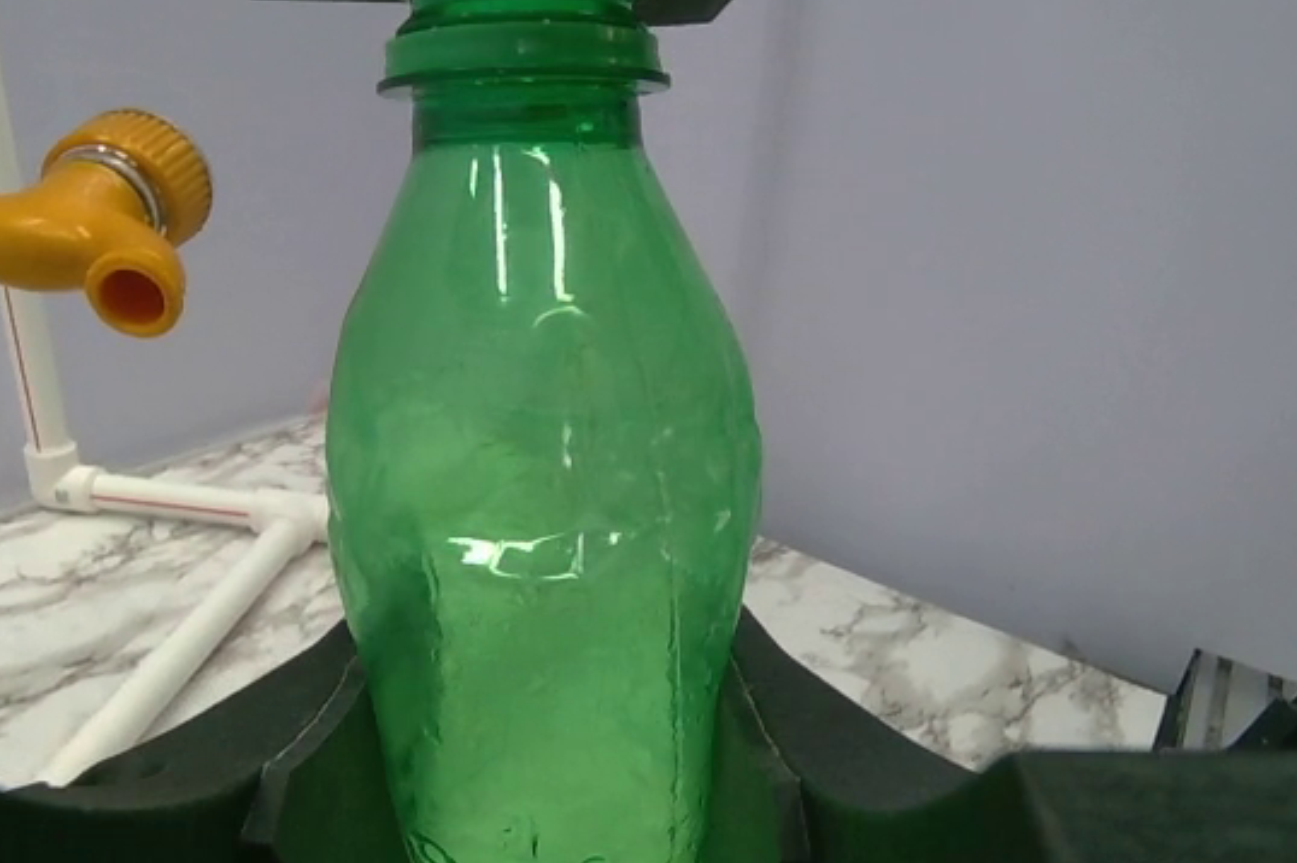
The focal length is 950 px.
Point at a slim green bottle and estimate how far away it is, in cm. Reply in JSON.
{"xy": [553, 490], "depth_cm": 9.2}
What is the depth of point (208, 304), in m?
0.775
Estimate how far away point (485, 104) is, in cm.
9.3
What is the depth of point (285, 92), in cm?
76.4
